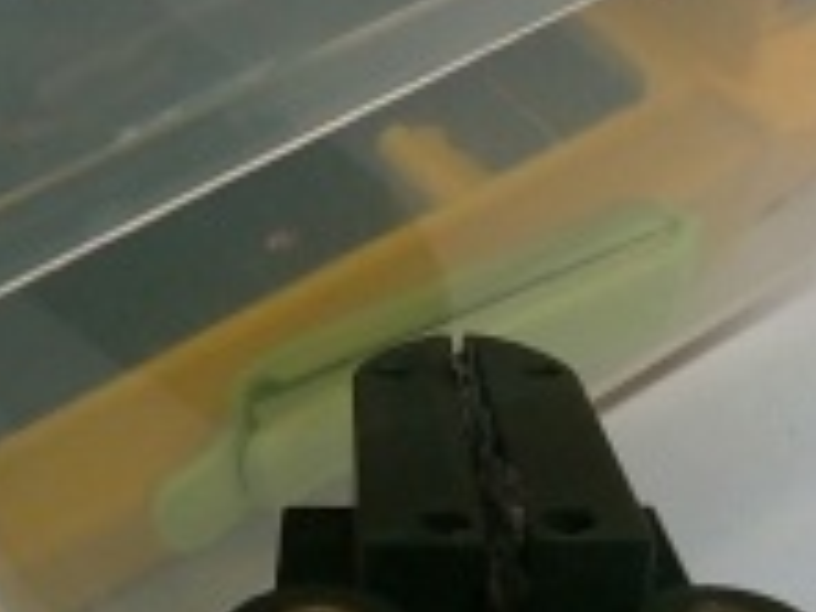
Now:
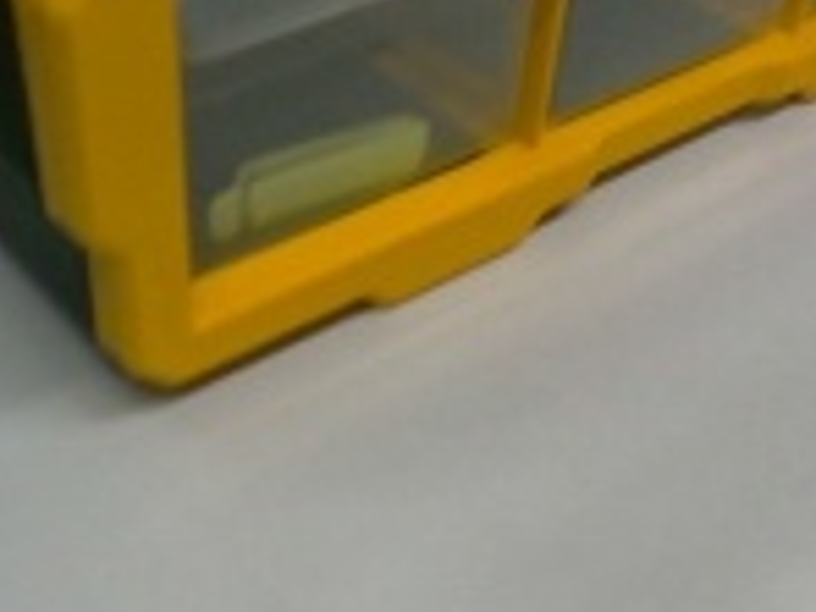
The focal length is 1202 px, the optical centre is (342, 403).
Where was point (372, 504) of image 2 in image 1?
out of view
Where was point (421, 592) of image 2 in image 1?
out of view
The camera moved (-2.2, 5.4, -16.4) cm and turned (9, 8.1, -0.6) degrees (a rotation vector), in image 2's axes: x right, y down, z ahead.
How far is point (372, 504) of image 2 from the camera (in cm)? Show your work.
In image 1: out of view, so can't triangulate
Depth by eye ~ 27.4 cm
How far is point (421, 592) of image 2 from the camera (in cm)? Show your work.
In image 1: out of view, so can't triangulate
Depth by eye ~ 25.7 cm
